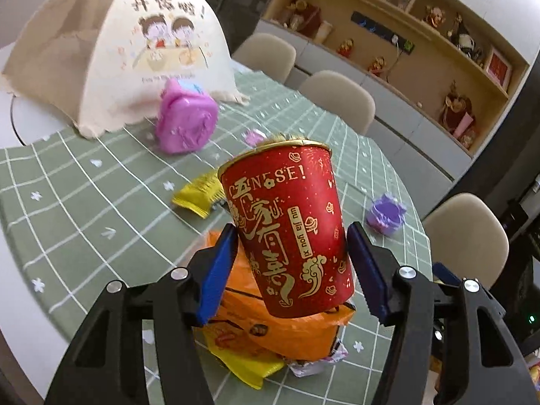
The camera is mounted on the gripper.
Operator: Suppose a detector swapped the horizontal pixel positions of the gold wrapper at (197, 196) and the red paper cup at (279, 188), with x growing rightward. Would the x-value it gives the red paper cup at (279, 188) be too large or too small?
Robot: Too small.
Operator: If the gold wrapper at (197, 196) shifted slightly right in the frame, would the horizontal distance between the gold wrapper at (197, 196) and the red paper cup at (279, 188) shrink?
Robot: Yes.
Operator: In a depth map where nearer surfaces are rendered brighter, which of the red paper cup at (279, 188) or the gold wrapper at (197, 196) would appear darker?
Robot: The gold wrapper.
